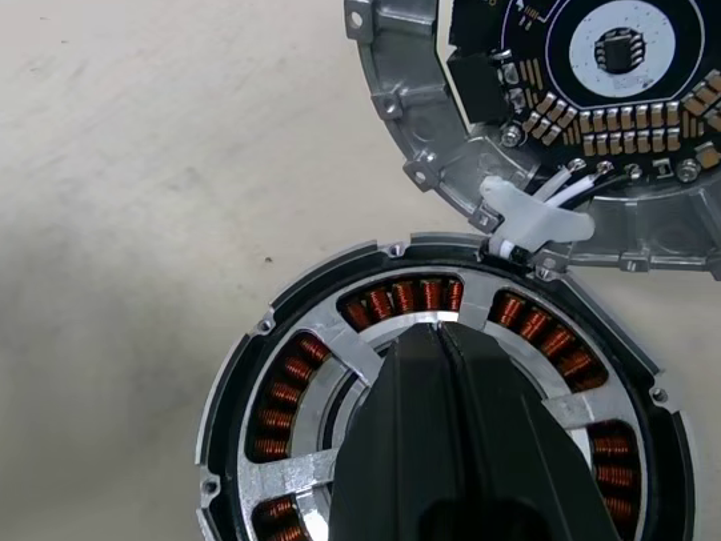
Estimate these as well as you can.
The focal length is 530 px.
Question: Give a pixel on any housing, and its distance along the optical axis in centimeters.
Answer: (241, 421), 11 centimeters

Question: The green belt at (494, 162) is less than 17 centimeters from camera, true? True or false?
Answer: I can't tell, because I don't see any green belt.

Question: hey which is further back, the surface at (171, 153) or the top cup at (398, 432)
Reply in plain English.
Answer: This photo doesn't show any top cup.

